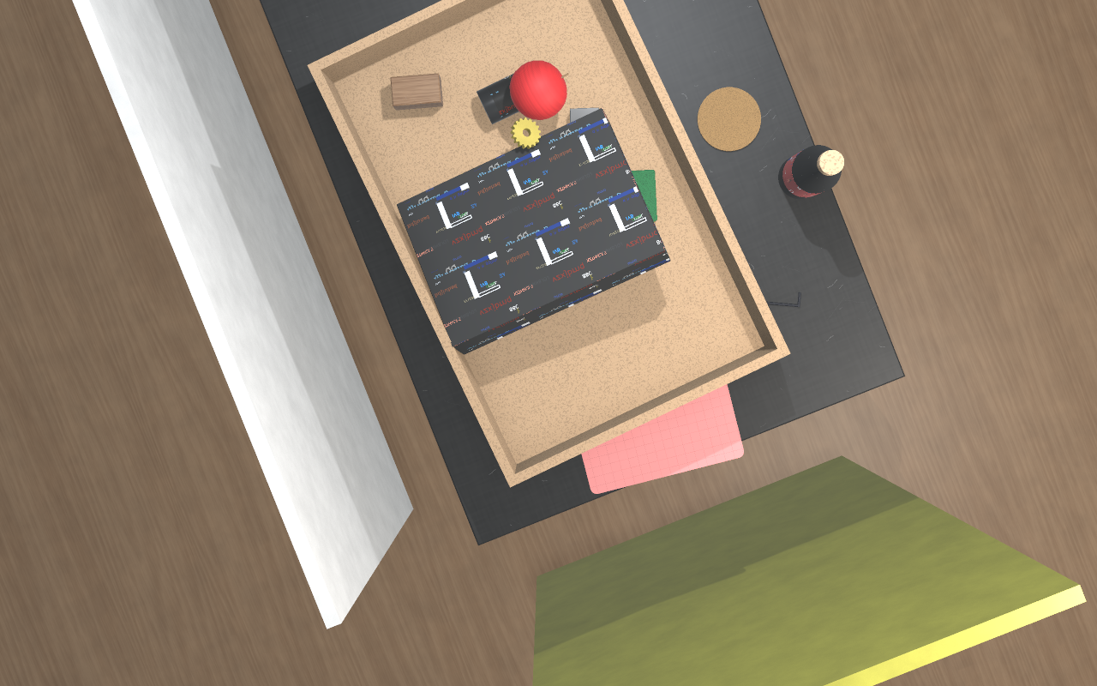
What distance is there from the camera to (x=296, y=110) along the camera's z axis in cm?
298.9

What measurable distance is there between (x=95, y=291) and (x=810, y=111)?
144.9cm

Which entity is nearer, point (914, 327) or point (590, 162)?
point (590, 162)

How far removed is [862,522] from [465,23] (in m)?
0.978

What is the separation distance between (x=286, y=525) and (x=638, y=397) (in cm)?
50.1

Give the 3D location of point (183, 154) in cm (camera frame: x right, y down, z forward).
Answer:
(-51.3, -26.5, 214.3)

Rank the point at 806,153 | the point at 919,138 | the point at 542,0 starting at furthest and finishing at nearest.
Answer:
1. the point at 919,138
2. the point at 542,0
3. the point at 806,153

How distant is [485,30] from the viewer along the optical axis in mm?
2062

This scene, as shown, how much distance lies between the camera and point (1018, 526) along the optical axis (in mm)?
3015

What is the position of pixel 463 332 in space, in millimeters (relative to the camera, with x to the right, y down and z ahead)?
(-110, -14, 1957)

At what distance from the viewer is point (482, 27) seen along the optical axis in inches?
81.19

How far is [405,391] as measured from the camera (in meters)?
3.006

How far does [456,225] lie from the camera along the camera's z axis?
1988mm

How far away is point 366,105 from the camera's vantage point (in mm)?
2065

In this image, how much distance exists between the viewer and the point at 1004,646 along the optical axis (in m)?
3.022

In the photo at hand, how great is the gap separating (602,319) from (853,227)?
1080 millimetres

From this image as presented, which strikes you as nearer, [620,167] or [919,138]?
[620,167]
